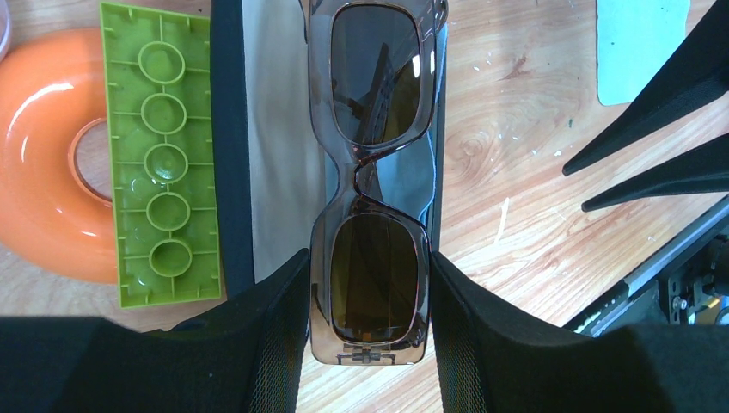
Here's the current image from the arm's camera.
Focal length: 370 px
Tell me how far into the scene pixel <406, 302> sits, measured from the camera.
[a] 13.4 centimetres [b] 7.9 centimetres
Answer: a
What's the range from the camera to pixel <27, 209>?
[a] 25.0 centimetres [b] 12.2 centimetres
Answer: b
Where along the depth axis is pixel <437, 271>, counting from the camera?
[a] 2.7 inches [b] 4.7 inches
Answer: b
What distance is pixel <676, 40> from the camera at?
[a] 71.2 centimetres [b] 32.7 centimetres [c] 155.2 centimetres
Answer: b
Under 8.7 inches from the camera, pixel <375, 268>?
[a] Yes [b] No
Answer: a
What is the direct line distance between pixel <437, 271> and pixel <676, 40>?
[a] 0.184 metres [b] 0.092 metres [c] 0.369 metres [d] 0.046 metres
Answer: c
